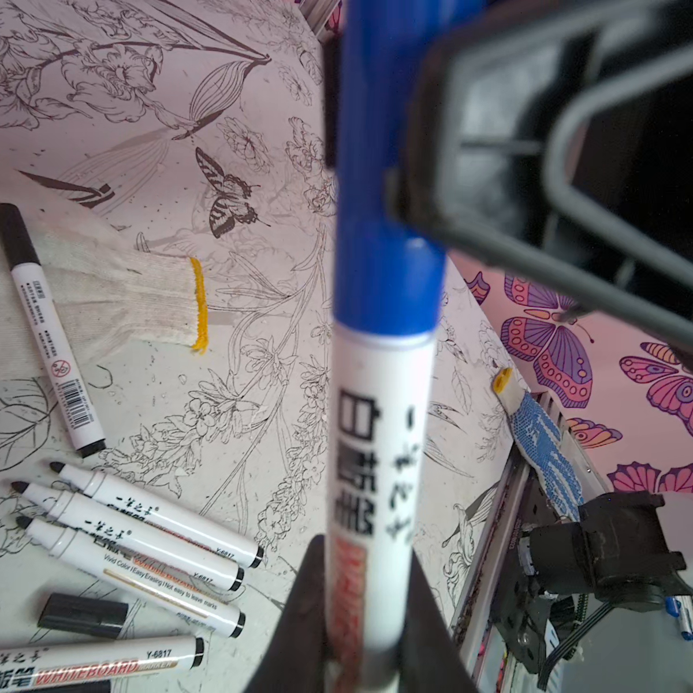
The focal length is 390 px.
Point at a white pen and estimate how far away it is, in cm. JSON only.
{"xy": [108, 489], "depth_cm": 20.5}
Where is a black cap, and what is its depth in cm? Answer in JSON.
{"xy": [77, 614], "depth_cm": 18.0}
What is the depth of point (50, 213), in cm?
24.4
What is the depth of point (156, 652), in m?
0.19
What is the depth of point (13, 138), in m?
0.25
